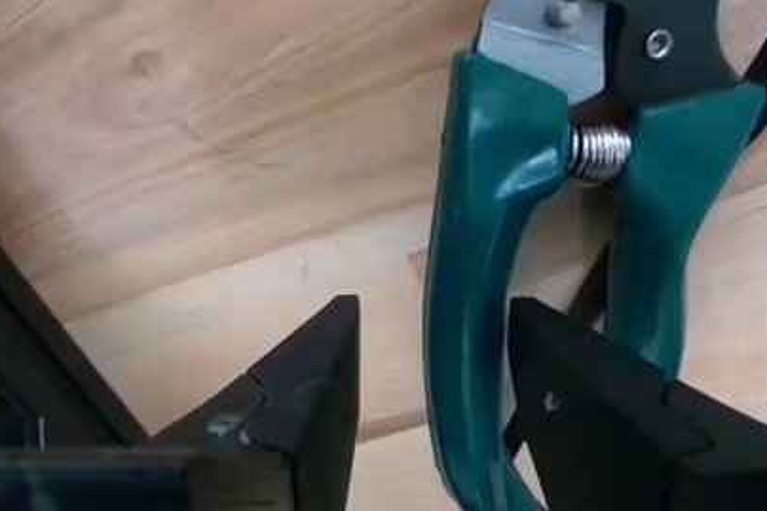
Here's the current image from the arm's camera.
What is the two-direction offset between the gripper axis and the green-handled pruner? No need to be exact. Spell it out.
three centimetres to the right / five centimetres up
